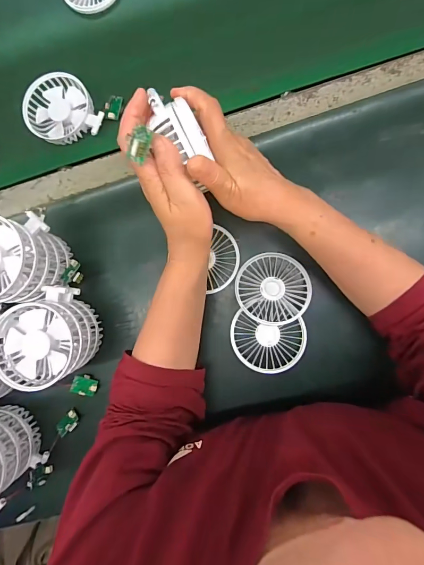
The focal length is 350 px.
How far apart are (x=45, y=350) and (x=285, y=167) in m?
0.349

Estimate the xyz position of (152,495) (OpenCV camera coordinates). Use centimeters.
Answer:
(-4.5, 15.8, 27.4)

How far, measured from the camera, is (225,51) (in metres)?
0.500

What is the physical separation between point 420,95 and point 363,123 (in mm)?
76

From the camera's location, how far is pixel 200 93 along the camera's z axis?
1.028ft

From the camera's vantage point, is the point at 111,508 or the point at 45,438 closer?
the point at 111,508

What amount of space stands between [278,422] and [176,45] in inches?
20.42

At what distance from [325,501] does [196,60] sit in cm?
55.4

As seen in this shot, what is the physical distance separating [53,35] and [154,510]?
592mm

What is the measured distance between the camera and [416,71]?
412mm

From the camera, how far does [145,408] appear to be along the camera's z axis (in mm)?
388

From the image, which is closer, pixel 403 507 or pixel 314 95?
pixel 403 507

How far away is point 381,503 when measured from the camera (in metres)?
0.226

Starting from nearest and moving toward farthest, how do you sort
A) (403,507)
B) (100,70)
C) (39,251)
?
(403,507) → (39,251) → (100,70)

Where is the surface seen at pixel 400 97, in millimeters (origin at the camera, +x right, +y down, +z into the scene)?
(228, -225, 416)

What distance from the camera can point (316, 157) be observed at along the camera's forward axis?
424 millimetres

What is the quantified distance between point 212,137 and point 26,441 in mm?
425

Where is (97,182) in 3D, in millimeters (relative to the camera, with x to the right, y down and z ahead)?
(-157, -137, 467)

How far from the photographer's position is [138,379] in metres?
0.388

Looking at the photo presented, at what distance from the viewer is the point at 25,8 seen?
1.579ft

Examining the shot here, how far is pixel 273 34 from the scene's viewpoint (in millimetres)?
487

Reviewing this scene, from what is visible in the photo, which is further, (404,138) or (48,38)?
(48,38)

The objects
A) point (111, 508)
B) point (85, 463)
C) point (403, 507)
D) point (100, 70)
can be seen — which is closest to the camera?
point (403, 507)
